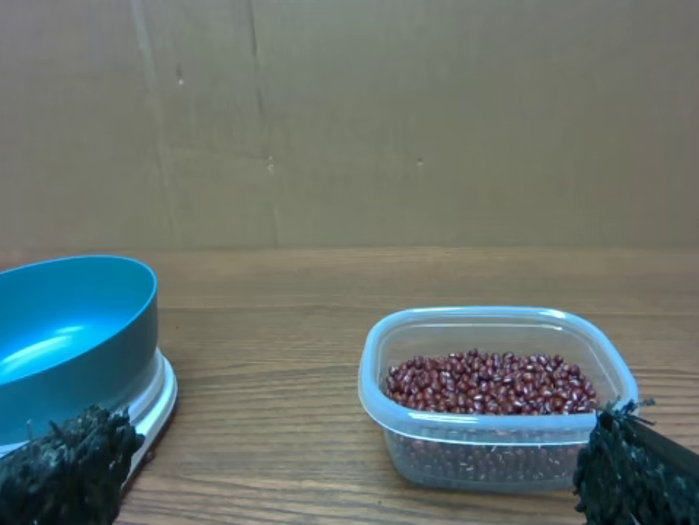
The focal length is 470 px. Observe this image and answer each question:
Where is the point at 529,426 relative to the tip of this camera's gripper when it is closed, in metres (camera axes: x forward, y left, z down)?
(0.149, -0.091, 0.051)

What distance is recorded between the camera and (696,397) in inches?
13.75

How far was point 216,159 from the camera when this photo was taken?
62.2 centimetres

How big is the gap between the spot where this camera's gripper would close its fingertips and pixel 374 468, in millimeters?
240

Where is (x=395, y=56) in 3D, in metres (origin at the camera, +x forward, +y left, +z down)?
(0.547, -0.054, -0.240)

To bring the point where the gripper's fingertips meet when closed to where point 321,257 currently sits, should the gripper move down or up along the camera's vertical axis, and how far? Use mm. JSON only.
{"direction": "up", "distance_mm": 41}

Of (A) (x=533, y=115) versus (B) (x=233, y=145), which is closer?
(A) (x=533, y=115)

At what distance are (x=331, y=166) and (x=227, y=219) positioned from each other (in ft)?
0.535

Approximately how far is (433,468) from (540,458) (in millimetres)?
61

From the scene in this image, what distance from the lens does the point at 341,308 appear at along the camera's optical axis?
1.636 feet

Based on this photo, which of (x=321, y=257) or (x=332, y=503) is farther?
(x=321, y=257)

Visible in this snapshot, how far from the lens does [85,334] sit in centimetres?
39.4

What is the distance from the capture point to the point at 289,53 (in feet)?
1.832

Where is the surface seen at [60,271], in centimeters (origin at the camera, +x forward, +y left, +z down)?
(38.7, 23.4, 0.8)

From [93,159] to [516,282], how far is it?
566 millimetres

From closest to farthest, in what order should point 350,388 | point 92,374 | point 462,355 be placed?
point 92,374, point 462,355, point 350,388

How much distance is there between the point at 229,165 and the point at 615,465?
599mm

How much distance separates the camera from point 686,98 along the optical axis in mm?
531

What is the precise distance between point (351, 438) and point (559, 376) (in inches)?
5.91

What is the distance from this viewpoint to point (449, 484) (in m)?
0.285

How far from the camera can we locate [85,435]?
81 millimetres

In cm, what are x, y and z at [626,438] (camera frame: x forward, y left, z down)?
(8.1, -4.9, 3.1)

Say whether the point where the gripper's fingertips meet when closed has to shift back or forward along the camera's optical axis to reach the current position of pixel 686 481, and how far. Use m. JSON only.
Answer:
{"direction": "back", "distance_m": 0.028}

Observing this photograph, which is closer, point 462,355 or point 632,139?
point 462,355

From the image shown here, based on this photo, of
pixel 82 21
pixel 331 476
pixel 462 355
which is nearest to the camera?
pixel 331 476

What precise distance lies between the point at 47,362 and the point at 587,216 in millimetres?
605

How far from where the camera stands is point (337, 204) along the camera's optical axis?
24.80 inches
